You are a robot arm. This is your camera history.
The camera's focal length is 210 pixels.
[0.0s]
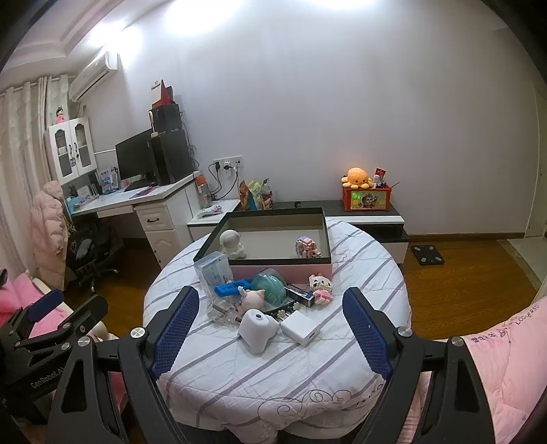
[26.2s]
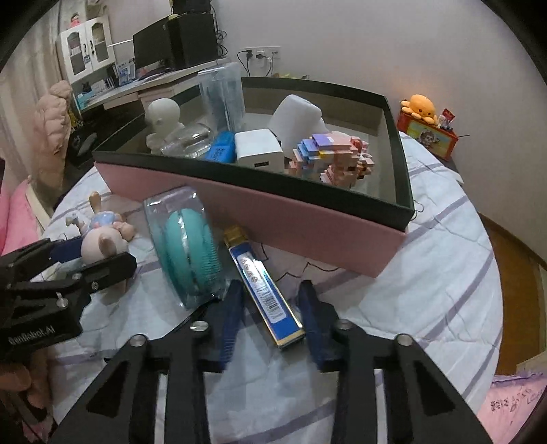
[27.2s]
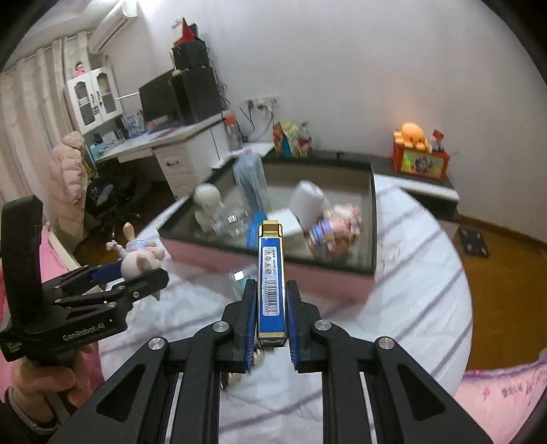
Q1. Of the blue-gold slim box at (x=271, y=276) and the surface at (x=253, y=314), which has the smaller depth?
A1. the surface at (x=253, y=314)

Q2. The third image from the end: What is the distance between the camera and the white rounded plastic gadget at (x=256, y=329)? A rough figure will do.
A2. 11 inches

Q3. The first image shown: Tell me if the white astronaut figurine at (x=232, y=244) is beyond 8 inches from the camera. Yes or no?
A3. yes

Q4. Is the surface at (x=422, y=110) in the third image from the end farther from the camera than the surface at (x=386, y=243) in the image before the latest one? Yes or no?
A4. yes

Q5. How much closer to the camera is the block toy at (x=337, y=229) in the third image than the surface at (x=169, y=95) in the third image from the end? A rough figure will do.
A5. 38 inches

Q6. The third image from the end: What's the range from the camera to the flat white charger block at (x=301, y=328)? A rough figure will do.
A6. 11 inches

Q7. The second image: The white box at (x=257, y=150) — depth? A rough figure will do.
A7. 7 inches

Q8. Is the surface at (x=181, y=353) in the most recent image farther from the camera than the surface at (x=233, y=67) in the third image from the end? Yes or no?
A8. no

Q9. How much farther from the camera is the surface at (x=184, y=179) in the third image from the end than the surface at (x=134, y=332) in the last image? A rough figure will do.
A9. 46 inches

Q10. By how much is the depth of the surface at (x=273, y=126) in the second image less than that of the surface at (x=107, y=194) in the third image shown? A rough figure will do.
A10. 49 inches

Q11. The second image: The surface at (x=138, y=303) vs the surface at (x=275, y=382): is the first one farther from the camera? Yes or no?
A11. yes

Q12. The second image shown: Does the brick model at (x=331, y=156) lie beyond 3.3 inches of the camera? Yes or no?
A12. yes

